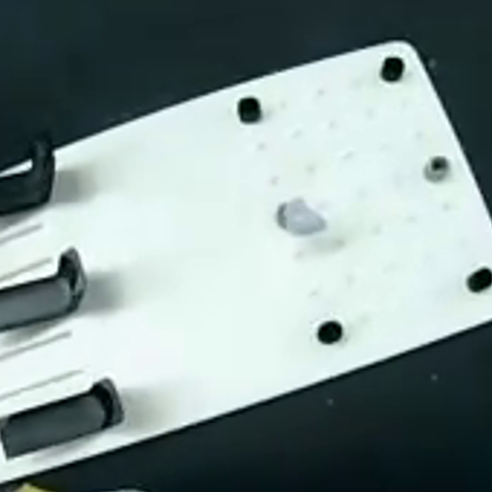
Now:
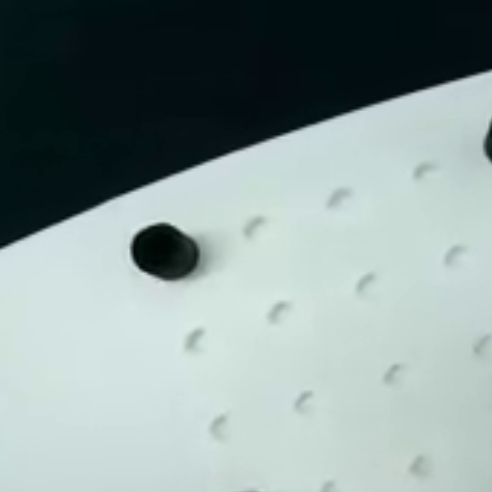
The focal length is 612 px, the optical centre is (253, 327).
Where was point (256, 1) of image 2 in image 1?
[276, 11]
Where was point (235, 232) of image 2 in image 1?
[277, 105]
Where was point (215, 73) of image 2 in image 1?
[259, 42]
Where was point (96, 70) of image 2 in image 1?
[197, 37]
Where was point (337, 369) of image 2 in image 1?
[323, 156]
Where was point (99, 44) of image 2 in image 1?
[197, 25]
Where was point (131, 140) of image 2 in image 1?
[219, 69]
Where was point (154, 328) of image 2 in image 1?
[242, 143]
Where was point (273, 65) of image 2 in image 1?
[286, 40]
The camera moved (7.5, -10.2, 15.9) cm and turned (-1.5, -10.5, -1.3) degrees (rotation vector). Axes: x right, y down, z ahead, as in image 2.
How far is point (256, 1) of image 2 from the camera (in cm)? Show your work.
Same point in image 1: (276, 11)
Lens distortion: too large to triangulate
Depth ≈ 14.8 cm
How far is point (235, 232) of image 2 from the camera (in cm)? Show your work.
Same point in image 1: (277, 105)
Lens distortion: too large to triangulate
Depth ≈ 13.6 cm
